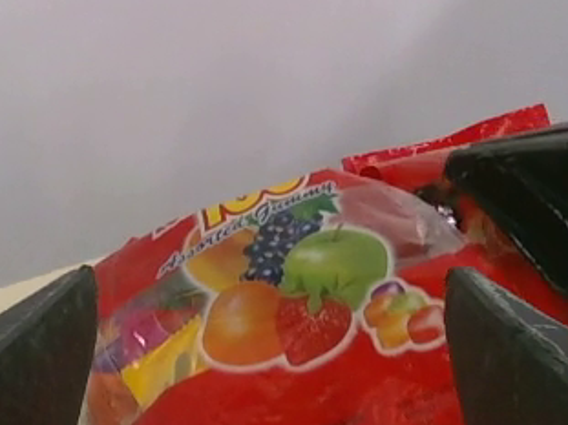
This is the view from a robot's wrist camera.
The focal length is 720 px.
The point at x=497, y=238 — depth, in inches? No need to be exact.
12
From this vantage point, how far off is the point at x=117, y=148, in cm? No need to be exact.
51
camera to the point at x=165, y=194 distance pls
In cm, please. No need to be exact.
54
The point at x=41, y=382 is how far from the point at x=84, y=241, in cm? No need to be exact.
44
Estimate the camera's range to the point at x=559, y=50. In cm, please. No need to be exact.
64
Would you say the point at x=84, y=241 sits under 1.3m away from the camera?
yes
